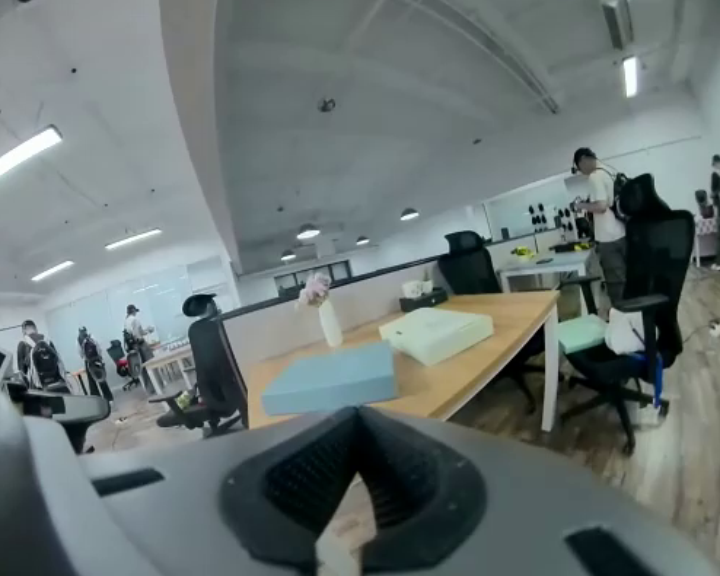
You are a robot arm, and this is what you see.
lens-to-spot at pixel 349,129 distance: 3.24m
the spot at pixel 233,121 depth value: 2.35m
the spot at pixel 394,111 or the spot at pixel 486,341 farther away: the spot at pixel 394,111
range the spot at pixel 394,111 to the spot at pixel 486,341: 3.90m
